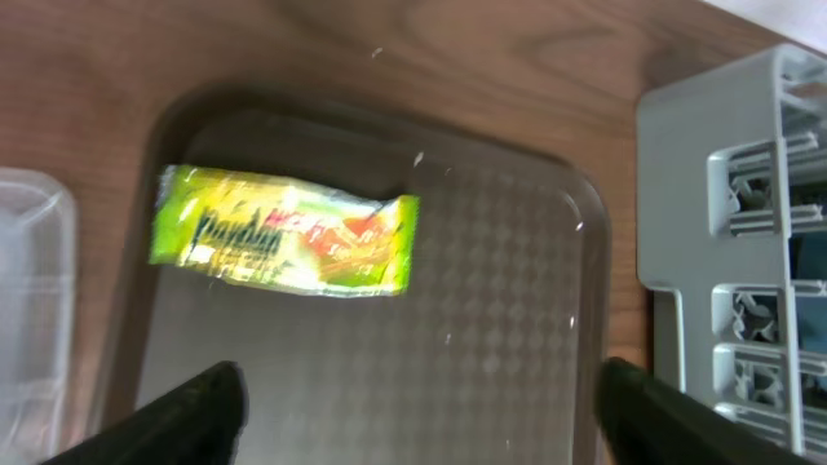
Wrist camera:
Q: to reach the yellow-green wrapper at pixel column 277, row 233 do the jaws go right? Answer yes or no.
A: No.
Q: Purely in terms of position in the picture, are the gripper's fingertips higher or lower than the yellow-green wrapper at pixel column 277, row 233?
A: Lower.
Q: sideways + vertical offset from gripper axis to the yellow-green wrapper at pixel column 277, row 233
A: Left 7.3cm; down 2.5cm.
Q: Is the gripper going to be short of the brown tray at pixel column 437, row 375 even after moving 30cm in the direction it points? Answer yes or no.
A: No.
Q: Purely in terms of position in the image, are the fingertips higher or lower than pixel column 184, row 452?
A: Higher.
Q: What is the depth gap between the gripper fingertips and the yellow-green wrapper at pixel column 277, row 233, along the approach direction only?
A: 12.7cm.
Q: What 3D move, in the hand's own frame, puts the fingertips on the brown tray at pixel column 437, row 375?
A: Right 1.3cm; down 12.4cm; forward 12.7cm.
